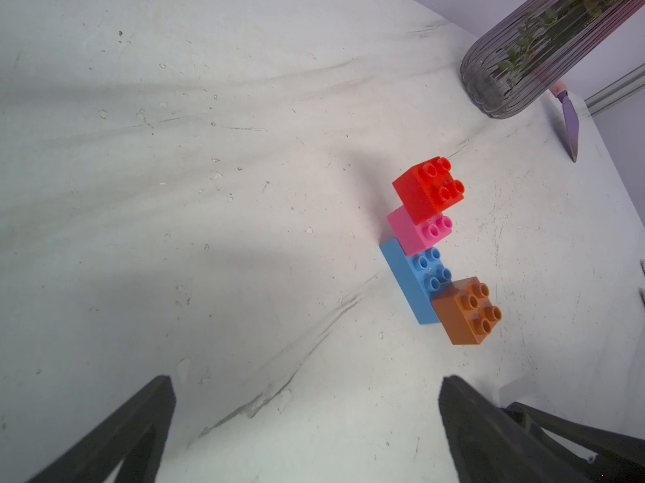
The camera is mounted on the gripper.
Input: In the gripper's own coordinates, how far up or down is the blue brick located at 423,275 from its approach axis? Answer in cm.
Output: For the arm to point straight at the blue brick located at 423,275, its up/down shift in the tool frame is 2.3cm down.
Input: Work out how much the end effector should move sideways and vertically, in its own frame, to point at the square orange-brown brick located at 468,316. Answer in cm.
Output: In gripper coordinates, pointing the fingers straight at the square orange-brown brick located at 468,316 calls for a shift of 10.2cm to the right and 3.3cm down.
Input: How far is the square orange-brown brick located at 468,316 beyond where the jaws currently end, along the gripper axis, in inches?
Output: 2.8in from the fingertips.
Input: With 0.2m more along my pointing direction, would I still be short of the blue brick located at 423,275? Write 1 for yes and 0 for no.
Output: 0
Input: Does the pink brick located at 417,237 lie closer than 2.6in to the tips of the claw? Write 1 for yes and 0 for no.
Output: 0
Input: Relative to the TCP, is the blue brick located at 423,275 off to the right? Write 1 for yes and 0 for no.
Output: 1
